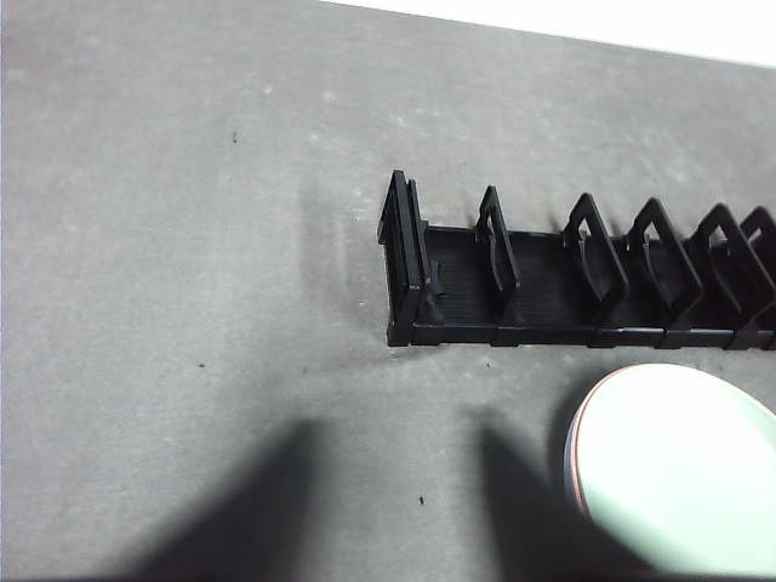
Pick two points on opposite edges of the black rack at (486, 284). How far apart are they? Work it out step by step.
True size ~ 12.2 cm
Edge pixels: (576, 343), (578, 201)
Size in the image = sqrt((578 - 576)**2 + (343 - 201)**2) = 142 px
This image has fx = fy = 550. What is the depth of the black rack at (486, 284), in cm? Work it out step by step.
Depth = focal length * true size / size in the image = 550 * 12.2 / 142 = 47.3 cm
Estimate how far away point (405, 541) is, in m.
0.352
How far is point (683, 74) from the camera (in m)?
0.771
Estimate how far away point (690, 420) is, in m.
0.441
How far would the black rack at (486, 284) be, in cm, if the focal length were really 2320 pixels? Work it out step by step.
Depth = focal length * true size / size in the image = 2320 * 12.2 / 142 = 199.3 cm
